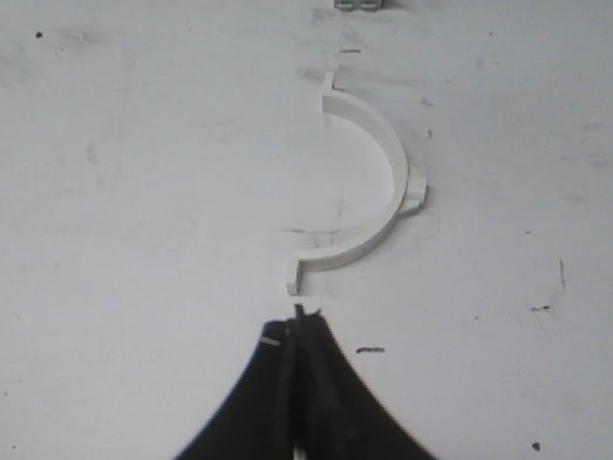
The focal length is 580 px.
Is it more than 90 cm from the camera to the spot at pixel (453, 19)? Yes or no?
no
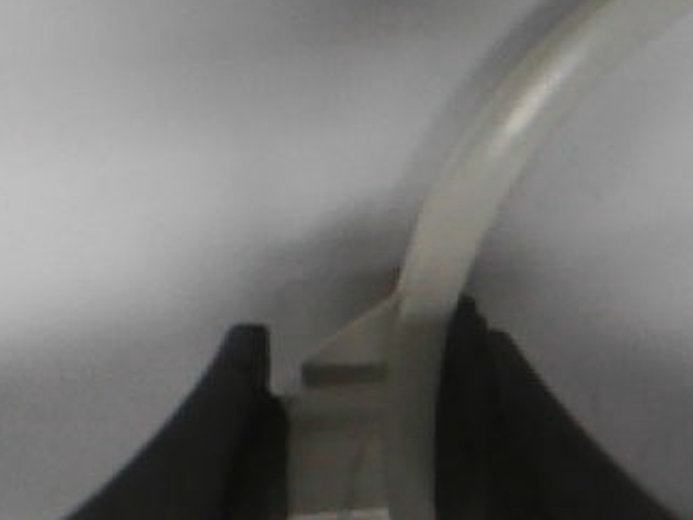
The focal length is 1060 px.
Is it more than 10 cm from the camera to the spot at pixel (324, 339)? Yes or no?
yes
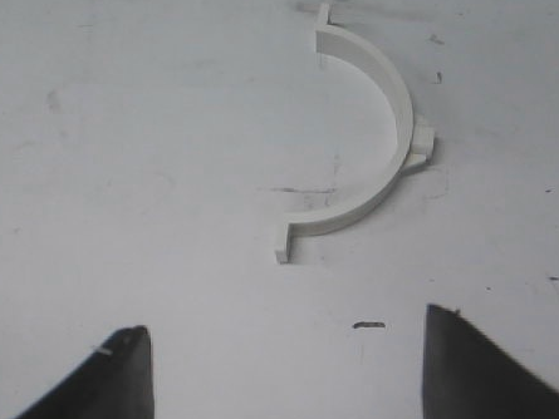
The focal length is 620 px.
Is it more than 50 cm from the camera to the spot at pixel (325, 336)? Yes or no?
no
